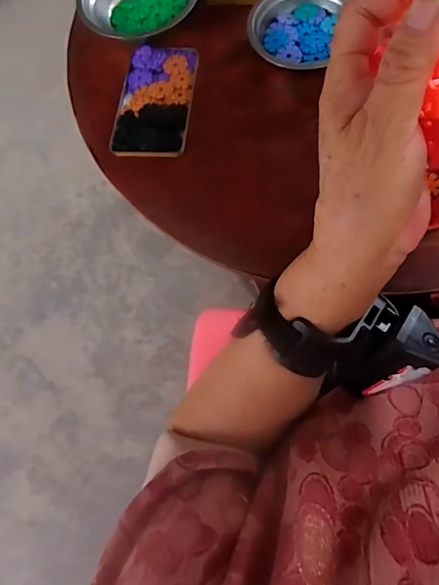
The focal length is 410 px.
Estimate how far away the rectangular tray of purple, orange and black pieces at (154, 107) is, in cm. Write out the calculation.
Endpoints: (162, 48), (145, 156)
Real size ≈ 14.2 cm
Size in the image = sqrt((162 - 145)^2 + (156 - 48)^2) = 109 px
Distance = focal length * real size / size in the image = 410 * 14.2 / 109 = 53.4 cm
